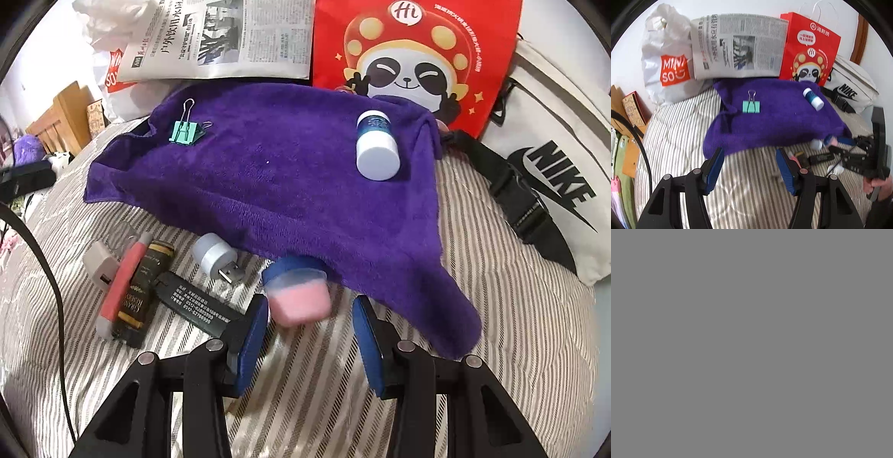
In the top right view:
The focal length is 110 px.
Depth reading at the Miniso bag near <667, 57>? Report lengths in centimeters.
16.5
Would you say the blue-and-white bottle near <812, 99> sits under 65 cm away from the camera?
yes
In terms of depth, which comes first from the camera: the spot at pixel <741, 95> or the purple towel near <769, 119>?
purple towel near <769, 119>
